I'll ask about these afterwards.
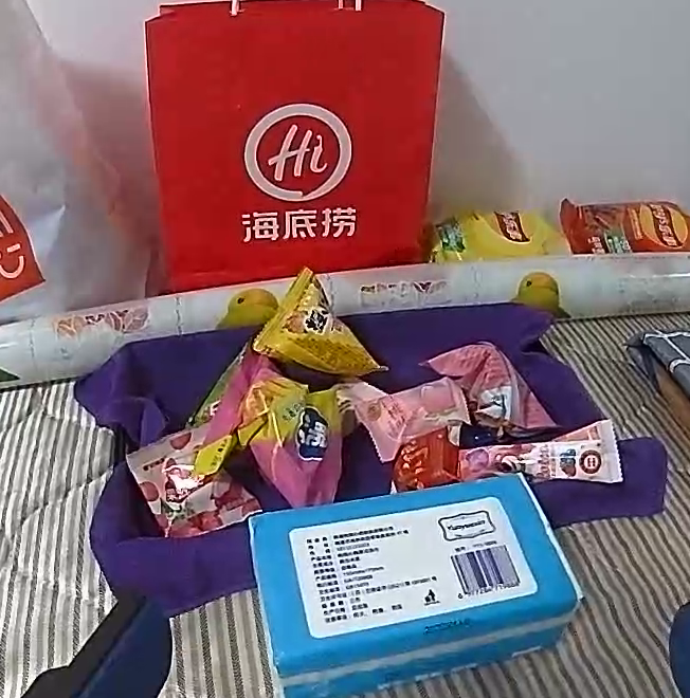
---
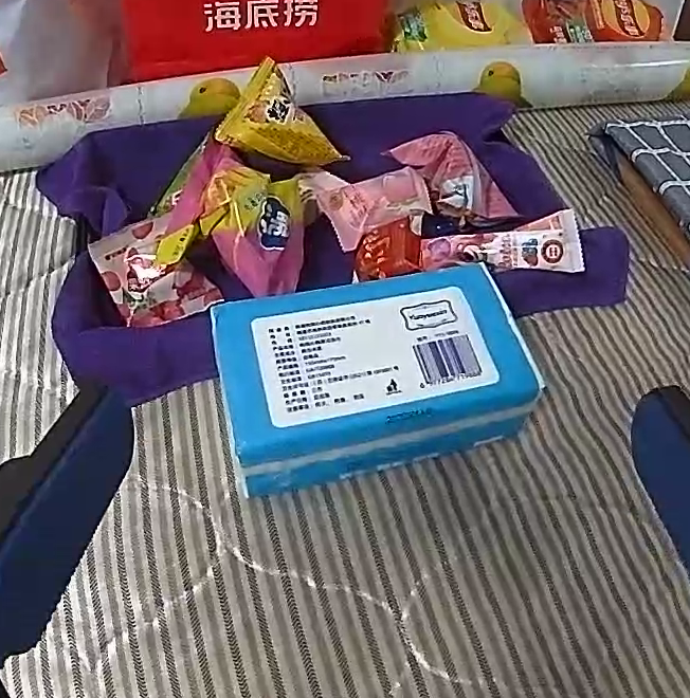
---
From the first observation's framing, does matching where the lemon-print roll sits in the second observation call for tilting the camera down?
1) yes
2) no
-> 1) yes
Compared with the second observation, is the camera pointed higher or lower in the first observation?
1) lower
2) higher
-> 2) higher
